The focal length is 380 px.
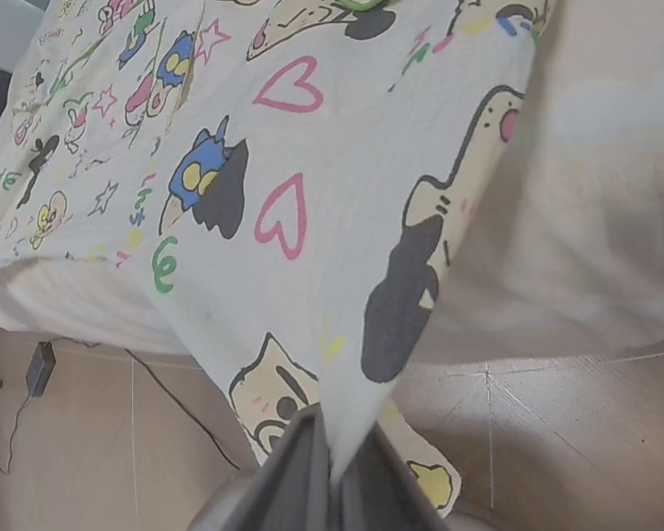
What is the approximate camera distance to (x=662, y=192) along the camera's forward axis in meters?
0.082

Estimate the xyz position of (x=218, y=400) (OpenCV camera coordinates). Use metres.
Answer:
(-0.225, 0.275, 0.747)

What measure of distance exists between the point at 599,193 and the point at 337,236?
2.83 inches

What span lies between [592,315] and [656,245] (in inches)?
1.44

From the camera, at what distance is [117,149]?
0.201 meters

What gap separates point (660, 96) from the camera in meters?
0.077

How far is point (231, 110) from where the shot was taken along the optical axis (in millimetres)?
128

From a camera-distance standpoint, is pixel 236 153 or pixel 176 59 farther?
pixel 176 59

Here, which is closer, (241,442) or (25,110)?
(25,110)

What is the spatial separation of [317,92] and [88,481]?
50.70 inches

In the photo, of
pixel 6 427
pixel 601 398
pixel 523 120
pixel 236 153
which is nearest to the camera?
pixel 523 120

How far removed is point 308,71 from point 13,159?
0.383m

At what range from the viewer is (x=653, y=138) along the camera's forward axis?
0.080m

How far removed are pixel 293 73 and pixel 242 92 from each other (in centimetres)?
2.4

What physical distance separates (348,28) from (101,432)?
117.9 cm

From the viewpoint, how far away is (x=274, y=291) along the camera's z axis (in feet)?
0.341

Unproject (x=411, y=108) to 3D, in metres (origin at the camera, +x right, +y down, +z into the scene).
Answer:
(0.019, -0.036, 0.083)

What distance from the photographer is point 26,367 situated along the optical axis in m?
1.306

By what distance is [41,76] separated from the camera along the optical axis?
319 millimetres

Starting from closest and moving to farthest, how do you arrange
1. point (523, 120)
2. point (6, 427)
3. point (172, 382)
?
point (523, 120) < point (172, 382) < point (6, 427)

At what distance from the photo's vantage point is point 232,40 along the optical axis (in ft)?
0.515

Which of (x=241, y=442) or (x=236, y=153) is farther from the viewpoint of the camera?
(x=241, y=442)

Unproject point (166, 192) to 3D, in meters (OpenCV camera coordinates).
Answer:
(-0.066, -0.027, 0.143)
